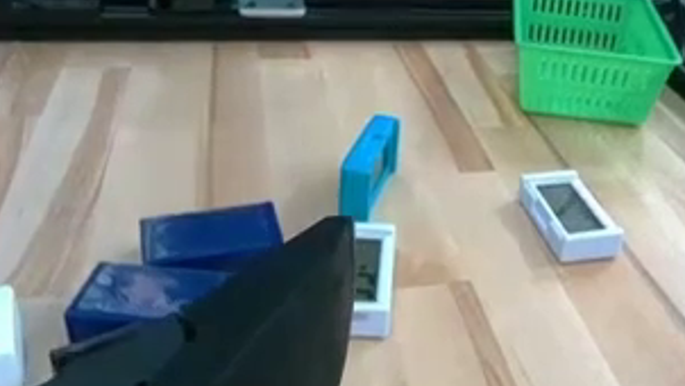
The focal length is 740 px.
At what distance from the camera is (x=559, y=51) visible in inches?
18.65

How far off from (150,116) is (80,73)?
82 millimetres

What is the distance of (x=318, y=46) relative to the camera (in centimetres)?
59.2

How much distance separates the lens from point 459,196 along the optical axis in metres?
0.419

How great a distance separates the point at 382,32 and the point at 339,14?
3.8 cm

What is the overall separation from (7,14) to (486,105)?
34.8 cm

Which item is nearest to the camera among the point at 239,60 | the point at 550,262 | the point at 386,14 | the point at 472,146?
the point at 550,262

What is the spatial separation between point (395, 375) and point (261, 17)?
1.168 ft

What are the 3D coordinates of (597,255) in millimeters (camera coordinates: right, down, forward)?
(133, 33, 370)

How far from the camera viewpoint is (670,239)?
38.8 centimetres

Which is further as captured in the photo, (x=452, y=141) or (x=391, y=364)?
(x=452, y=141)

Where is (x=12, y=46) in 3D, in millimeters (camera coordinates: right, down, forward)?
(-233, -107, 572)

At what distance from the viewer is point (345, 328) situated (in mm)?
104

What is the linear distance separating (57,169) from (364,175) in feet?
0.577

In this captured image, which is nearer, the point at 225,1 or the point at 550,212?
the point at 550,212

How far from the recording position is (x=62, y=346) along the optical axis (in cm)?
31.0

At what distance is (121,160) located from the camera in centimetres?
44.6

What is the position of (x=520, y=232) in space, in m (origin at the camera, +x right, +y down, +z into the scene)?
(0.097, 0.022, 0.393)

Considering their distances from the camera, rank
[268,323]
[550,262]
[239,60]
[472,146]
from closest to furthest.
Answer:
1. [268,323]
2. [550,262]
3. [472,146]
4. [239,60]

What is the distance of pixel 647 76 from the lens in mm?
466

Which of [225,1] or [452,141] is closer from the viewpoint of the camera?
[452,141]

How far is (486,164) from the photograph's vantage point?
1.481ft

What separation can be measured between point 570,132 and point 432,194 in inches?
5.14
